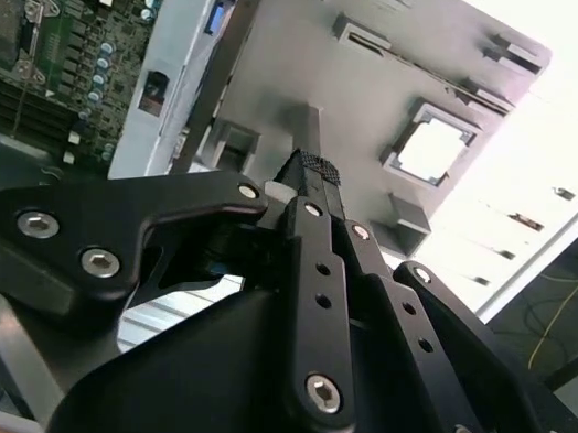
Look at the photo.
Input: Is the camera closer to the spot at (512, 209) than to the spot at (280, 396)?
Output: nope
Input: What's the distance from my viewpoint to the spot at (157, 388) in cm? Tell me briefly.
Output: It's roughly 6.3 cm from the lens.
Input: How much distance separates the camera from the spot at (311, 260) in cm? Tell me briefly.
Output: I'd estimate 9.6 cm.
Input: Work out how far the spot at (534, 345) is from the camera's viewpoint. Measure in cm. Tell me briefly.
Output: I'd estimate 170.8 cm.
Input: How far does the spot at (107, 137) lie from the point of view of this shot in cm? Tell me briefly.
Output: Depth: 36.2 cm.
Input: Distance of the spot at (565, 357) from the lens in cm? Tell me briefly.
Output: Maybe 175.0 cm.
